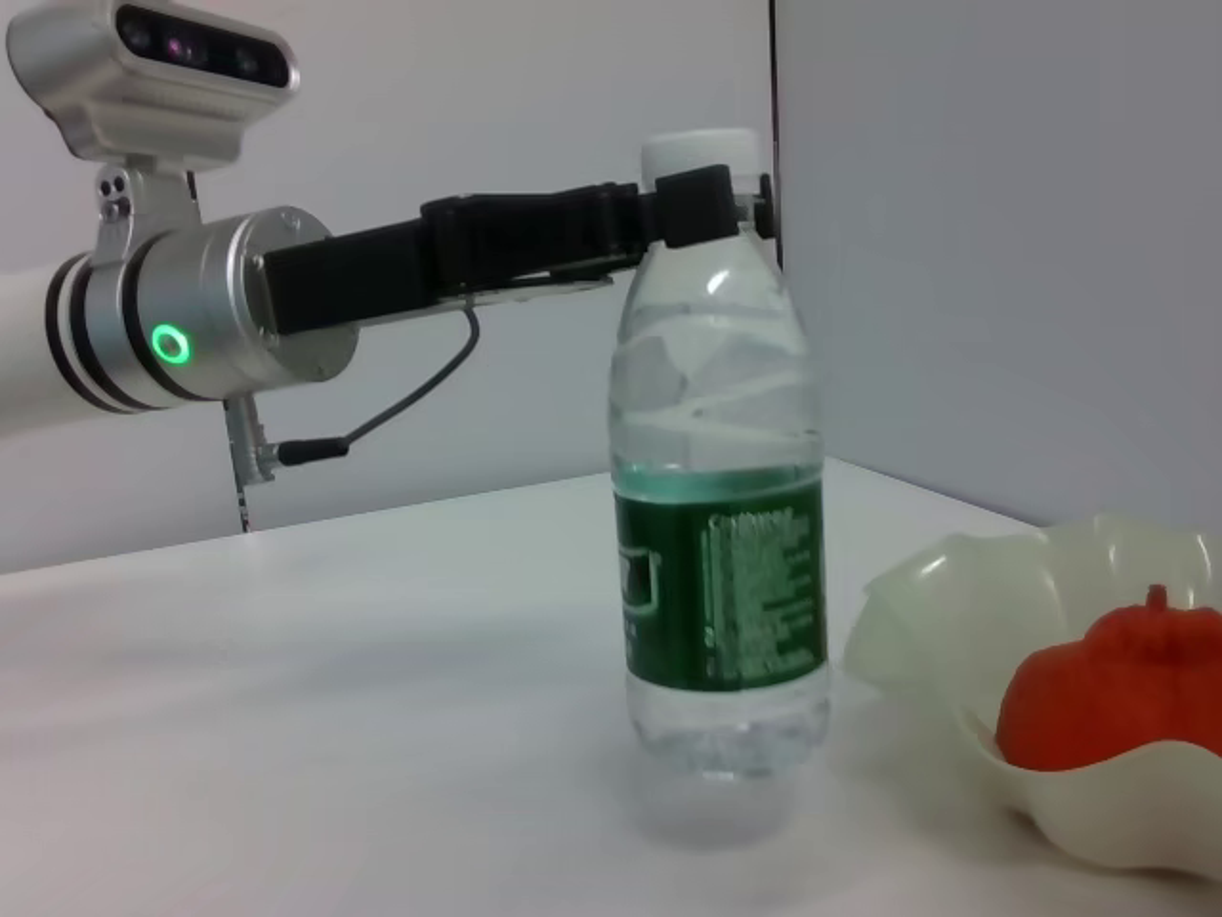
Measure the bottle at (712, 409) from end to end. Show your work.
Real size ≈ 17.2 cm
Edge pixels: (693, 131), (739, 775)
Apparent size = √((739 - 693)² + (775 - 131)²) = 646 px
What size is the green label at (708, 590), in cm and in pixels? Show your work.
Real size ≈ 5.4 cm
Edge pixels: (623, 596), (822, 583)
Apparent size = √((822 - 623)² + (596 - 583)²) = 199 px
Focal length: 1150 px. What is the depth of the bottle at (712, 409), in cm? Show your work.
Depth = focal length · real size / apparent size = 1150 · 17.2 / 646 = 30.6 cm
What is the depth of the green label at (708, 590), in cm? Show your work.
Depth = focal length · real size / apparent size = 1150 · 5.4 / 199 = 31.2 cm
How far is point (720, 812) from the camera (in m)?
0.375
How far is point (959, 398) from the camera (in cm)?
70.5
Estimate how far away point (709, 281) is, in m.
0.298
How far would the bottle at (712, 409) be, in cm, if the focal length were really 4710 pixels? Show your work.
Depth = focal length · real size / apparent size = 4710 · 17.2 / 646 = 125.4 cm
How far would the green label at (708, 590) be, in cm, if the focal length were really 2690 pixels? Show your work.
Depth = focal length · real size / apparent size = 2690 · 5.4 / 199 = 73.0 cm
